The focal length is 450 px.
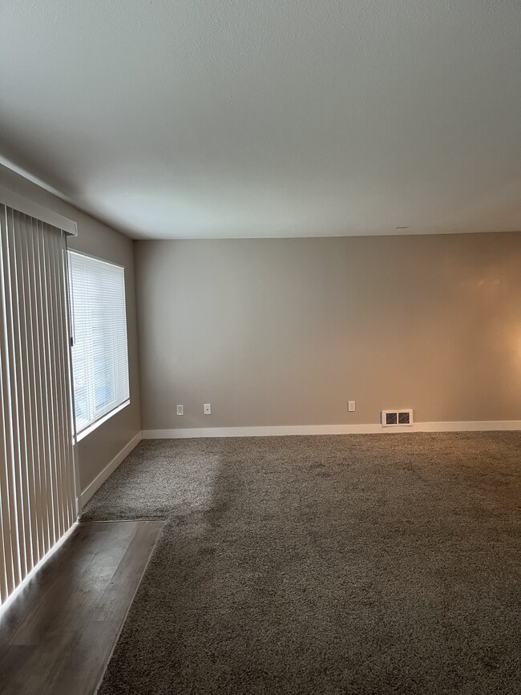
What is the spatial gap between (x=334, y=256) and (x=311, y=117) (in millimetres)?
3378

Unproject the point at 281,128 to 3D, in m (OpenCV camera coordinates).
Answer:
(0.10, -1.00, 2.06)

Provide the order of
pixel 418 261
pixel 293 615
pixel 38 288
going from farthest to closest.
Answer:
pixel 418 261 → pixel 38 288 → pixel 293 615

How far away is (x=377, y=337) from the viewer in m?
5.34

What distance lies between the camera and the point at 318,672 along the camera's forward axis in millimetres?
1833

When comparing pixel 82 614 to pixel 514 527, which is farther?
pixel 514 527

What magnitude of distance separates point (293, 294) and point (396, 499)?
8.62 feet

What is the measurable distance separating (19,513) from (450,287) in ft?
15.8

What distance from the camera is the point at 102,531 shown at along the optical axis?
10.2 ft

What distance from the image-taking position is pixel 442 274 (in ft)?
17.3

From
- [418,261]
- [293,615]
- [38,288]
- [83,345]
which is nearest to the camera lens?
[293,615]

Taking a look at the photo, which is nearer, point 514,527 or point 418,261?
point 514,527

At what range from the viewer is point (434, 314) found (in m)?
5.31

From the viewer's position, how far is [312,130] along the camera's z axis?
2.09m

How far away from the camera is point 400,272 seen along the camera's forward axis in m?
5.29

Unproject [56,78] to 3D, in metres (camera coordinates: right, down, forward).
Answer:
(-0.72, -0.95, 1.60)

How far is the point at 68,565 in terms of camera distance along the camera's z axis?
2.68m

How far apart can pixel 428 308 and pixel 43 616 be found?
15.4 feet

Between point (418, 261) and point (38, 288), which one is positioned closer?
point (38, 288)

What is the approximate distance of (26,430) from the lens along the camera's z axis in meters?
2.53

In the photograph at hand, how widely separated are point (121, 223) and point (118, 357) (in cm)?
132

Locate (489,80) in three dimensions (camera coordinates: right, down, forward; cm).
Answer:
(85, -99, 168)

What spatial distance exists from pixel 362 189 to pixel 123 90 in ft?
6.36
